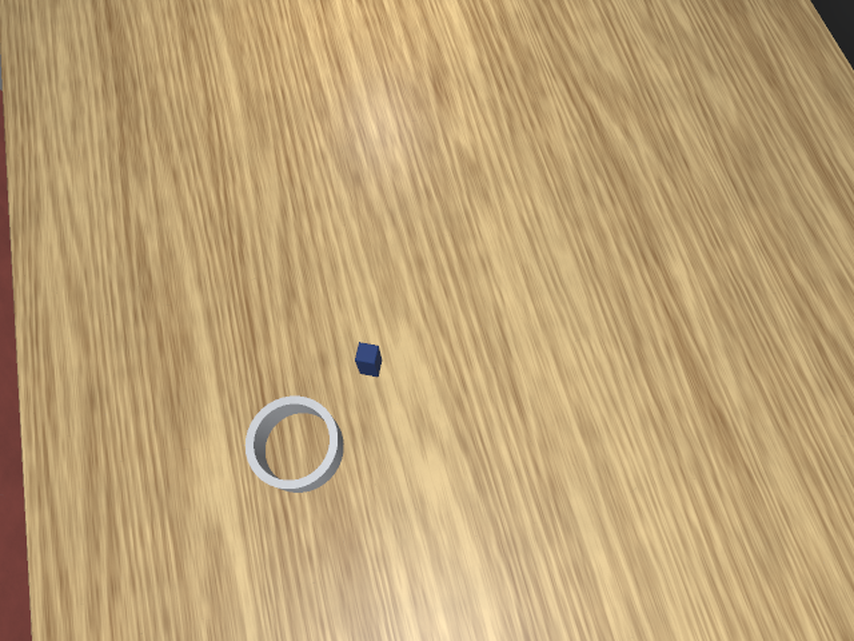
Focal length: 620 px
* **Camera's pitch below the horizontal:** 70 degrees
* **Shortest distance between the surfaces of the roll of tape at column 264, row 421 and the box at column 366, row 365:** 2.2in
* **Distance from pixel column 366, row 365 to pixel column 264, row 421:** 4.7in
